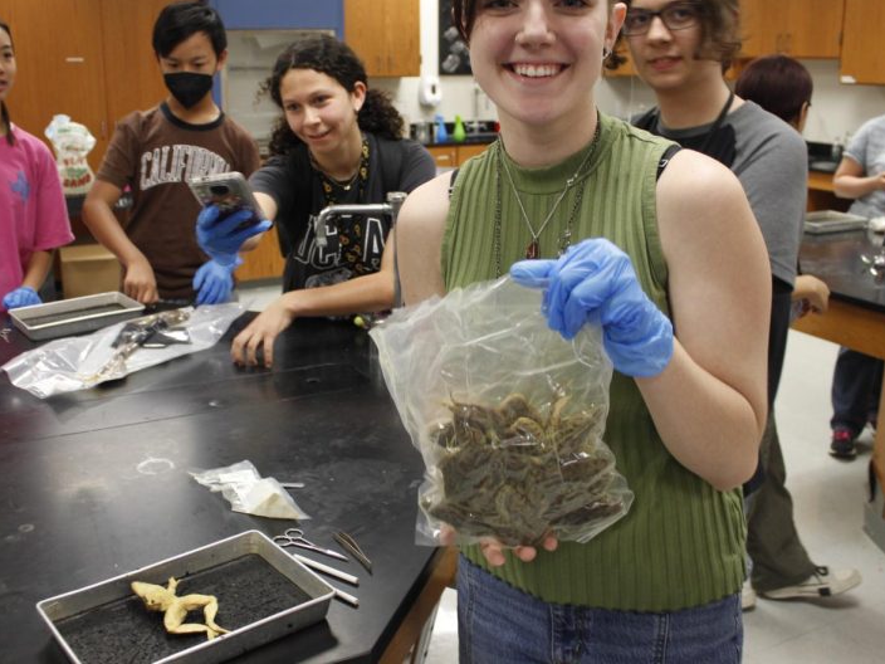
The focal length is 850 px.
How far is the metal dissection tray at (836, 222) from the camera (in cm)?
327.3
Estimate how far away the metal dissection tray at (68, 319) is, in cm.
214.5
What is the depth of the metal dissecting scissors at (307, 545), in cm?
116.4
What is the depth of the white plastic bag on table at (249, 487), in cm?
127.6
